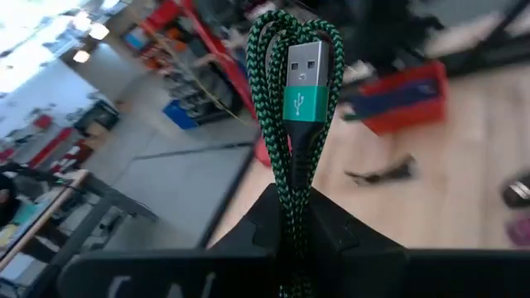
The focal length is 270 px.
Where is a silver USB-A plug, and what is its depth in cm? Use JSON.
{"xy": [308, 59], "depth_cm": 8.2}
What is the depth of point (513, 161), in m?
0.370
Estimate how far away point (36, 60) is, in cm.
455.1
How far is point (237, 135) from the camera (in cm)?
297.1
